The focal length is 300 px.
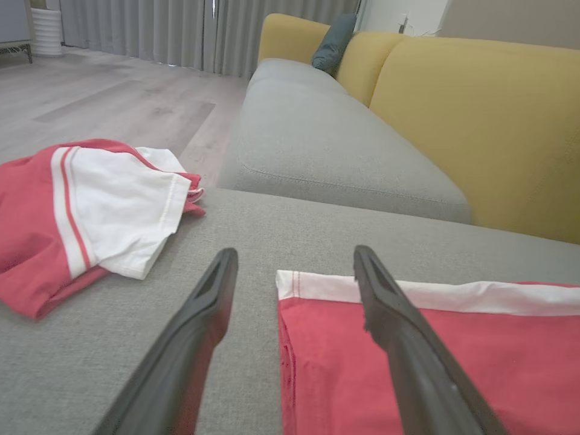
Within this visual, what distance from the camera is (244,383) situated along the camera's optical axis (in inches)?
7.09

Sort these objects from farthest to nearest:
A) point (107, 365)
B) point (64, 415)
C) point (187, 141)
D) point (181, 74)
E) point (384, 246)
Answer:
point (181, 74), point (187, 141), point (384, 246), point (107, 365), point (64, 415)

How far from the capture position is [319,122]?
2.704ft

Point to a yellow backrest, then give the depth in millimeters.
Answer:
[512, 133], 629 millimeters

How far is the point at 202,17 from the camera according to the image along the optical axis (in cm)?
315.3

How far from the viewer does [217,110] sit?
212.4 cm

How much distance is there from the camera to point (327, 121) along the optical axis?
0.849m

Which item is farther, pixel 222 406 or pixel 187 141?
pixel 187 141

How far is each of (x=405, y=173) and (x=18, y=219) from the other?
25.35 inches

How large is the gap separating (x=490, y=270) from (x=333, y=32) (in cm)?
234.0

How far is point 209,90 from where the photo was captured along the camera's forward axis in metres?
2.611

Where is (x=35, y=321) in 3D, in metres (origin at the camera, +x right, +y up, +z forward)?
(-0.172, -0.070, 0.191)

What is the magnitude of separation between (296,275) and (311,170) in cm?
37.8

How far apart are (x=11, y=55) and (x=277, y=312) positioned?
346.8 cm

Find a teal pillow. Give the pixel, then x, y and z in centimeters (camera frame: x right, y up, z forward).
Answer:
(333, 43), at (31.7, 126.1, 216.1)

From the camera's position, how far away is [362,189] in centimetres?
59.6

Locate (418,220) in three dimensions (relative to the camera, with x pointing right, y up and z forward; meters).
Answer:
(0.189, -0.005, 0.431)

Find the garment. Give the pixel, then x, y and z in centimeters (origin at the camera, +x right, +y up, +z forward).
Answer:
(58,223), at (-18.5, -0.5, 23.4)

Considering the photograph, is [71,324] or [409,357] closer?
[409,357]

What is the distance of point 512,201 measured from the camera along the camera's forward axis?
61.1 cm
